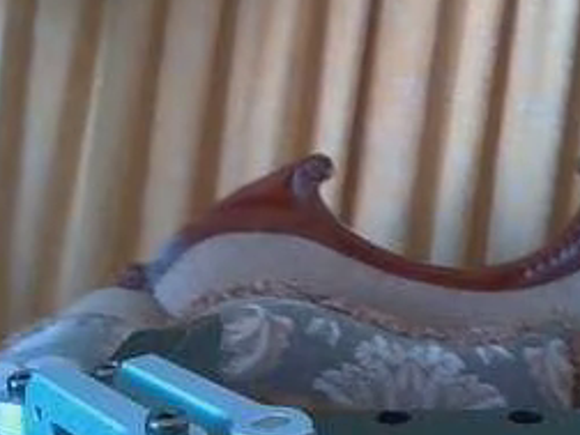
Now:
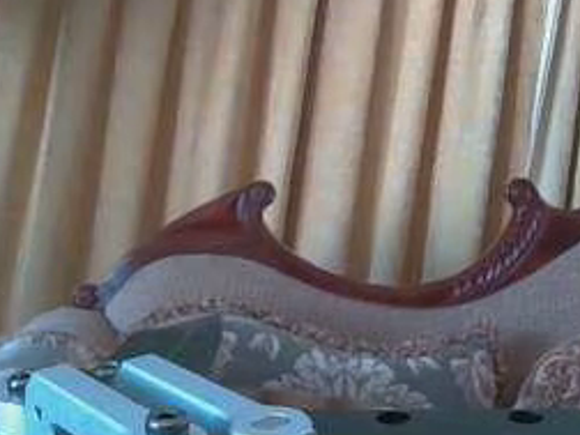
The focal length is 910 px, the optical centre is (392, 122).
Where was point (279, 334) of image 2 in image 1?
[339, 319]
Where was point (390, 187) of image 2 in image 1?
[452, 162]
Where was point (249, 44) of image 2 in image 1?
[304, 12]
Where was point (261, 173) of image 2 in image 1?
[317, 147]
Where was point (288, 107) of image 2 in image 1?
[345, 77]
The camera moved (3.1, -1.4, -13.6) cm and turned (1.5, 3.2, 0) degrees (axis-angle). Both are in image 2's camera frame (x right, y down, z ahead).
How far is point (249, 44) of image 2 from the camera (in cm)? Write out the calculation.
Match in image 1: (304, 12)
Lens distortion: small
Without the rotation = (304, 12) rotated by (-1.5, -3.2, 0) degrees = (253, 35)
Parallax in y = 35 - 44 = -9 px, too small to triangulate
Depth by eye ~ 243.2 cm
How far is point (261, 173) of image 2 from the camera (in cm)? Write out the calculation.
Match in image 1: (317, 147)
Lens distortion: small
Without the rotation = (317, 147) rotated by (-1.5, -3.2, 0) degrees = (265, 171)
Parallax in x = 265 - 261 = 4 px, too small to triangulate
Depth by eye ~ 243.2 cm
